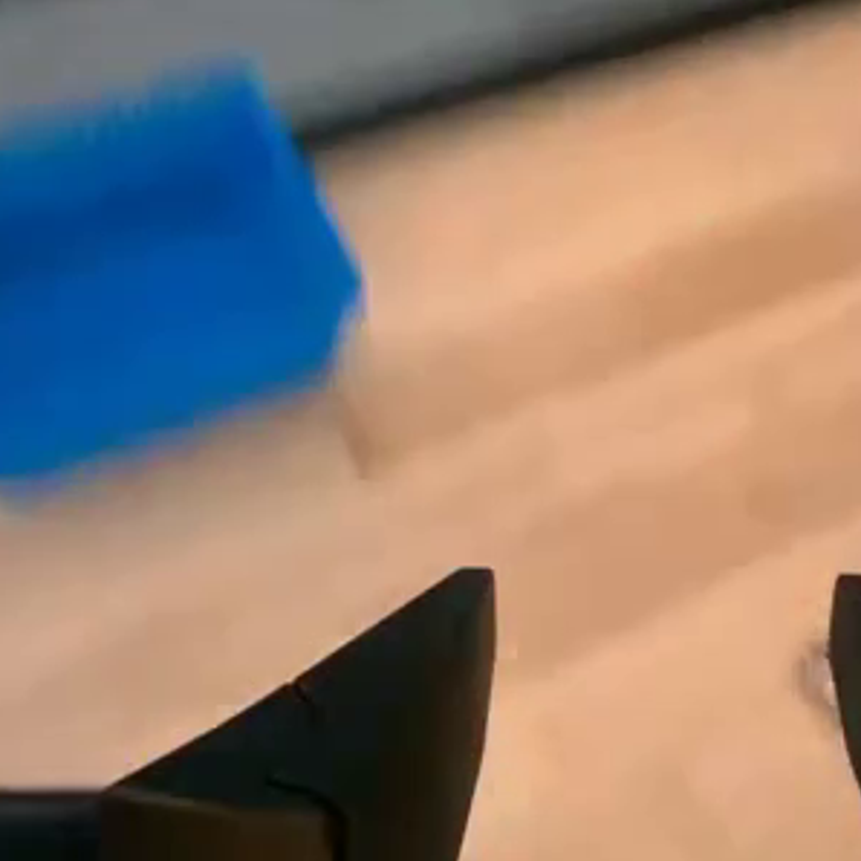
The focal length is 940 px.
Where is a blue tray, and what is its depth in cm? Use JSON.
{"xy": [85, 270], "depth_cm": 36.4}
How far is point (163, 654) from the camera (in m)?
0.314
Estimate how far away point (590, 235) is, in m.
0.415
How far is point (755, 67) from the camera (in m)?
0.475
